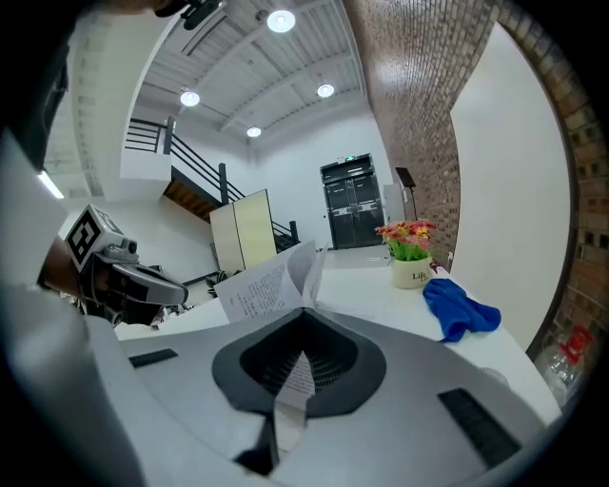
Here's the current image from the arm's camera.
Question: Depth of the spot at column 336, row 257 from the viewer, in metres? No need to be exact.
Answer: ~4.3 m.

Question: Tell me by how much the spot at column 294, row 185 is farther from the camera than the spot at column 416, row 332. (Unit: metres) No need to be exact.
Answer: ~5.5 m.

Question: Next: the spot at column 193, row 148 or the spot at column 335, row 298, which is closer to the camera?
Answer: The spot at column 335, row 298.

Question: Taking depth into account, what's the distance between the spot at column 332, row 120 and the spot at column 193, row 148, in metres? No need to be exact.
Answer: ~5.2 m.

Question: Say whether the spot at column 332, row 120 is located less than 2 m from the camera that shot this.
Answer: No.

